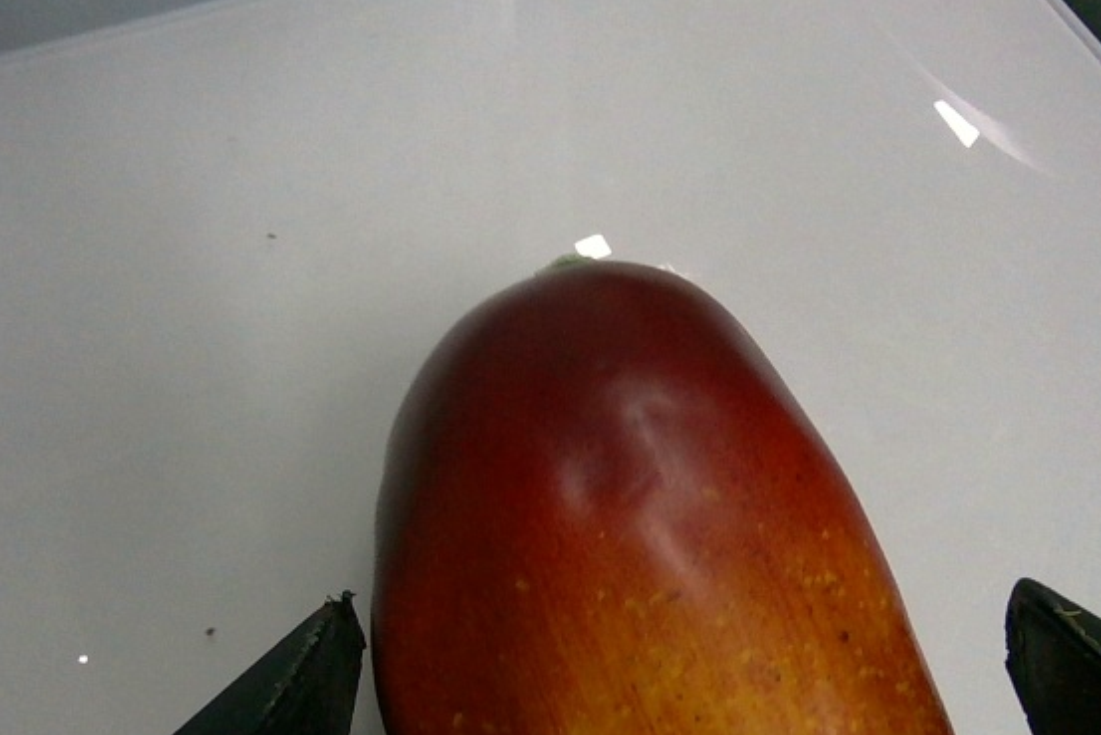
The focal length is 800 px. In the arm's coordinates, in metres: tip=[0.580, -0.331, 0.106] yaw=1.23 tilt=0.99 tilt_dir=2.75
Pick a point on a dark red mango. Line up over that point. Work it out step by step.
Dark red mango: at (669, 612)
Where the gripper would land: (679, 610)
Offset right in the picture ≈ -0.005 m
Offset up in the picture ≈ -0.006 m
Picture right, in the arm's axes = (cos(yaw), sin(yaw)) = (cos(1.23), sin(1.23)) = (0.334, 0.942)
Picture up, in the arm's axes = (-sin(yaw), cos(yaw)) = (-0.942, 0.334)
Move = offset right · picture right + offset up · picture up = -0.005 · (0.334, 0.942) + (-0.006) · (-0.942, 0.334) = (0.004, -0.007) m
Goal = tip + move = (0.580, -0.331) + (0.004, -0.007) = (0.584, -0.338) m
Distance to move = √(0.004² + (-0.007)²) = 0.008 m
Already lined up (within 0.02 m)? 0.008 < 0.02, so yes
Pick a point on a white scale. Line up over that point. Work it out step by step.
White scale: at (194, 232)
Where the gripper would land: (679, 610)
Offset right in the picture ≈ -0.088 m
Offset up in the picture ≈ 0.084 m
Picture right, in the arm's axes = (cos(yaw), sin(yaw)) = (cos(1.23), sin(1.23)) = (0.334, 0.942)
Picture up, in the arm's axes = (-sin(yaw), cos(yaw)) = (-0.942, 0.334)
Move = offset right · picture right + offset up · picture up = -0.088 · (0.334, 0.942) + 0.084 · (-0.942, 0.334) = (-0.109, -0.055) m
Goal = tip + move = (0.580, -0.331) + (-0.109, -0.055) = (0.471, -0.386) m
Distance to move = √((-0.109)² + (-0.055)²) = 0.122 m
Already lined up (within 0.02 m)? 0.122 ≥ 0.02, so no
